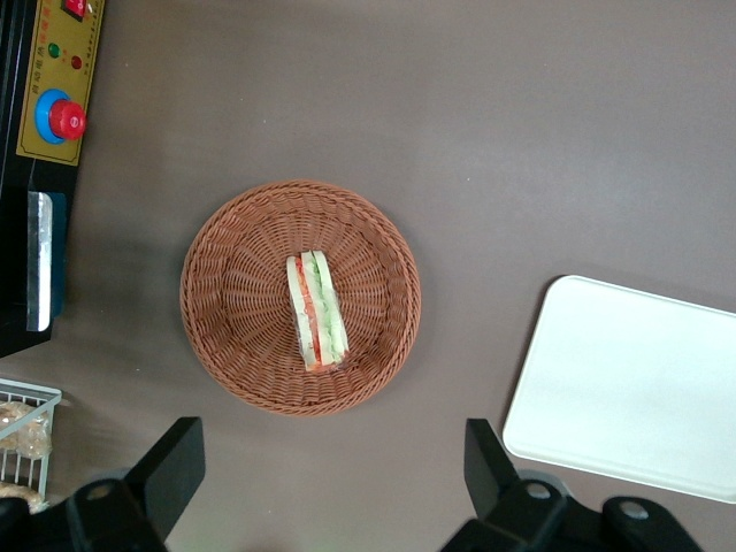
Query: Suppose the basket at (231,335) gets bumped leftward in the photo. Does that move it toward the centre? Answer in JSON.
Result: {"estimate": "no"}
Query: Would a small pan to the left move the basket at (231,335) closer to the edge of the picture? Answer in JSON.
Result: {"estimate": "no"}
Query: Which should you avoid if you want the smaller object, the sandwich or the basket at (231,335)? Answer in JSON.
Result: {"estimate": "the basket"}
